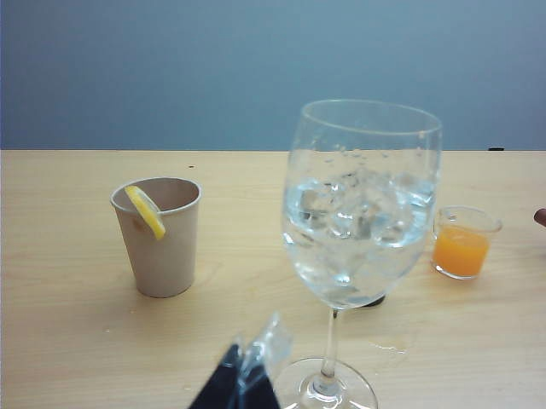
To get the cup out of the picture by the shortest sideways route, do I slide it right or left?
Left.
Which side of the frame, left or right, holds the cup?
Left.
